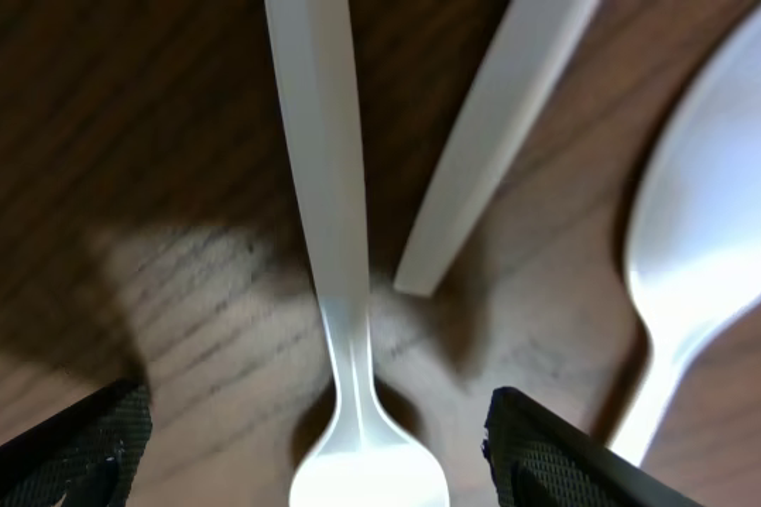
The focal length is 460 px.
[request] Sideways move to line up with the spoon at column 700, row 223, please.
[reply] right 73 millimeters
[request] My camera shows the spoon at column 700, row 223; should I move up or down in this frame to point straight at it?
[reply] up
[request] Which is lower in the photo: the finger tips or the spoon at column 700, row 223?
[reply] the finger tips
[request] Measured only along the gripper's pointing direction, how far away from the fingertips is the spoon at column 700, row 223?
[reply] about 8 millimeters
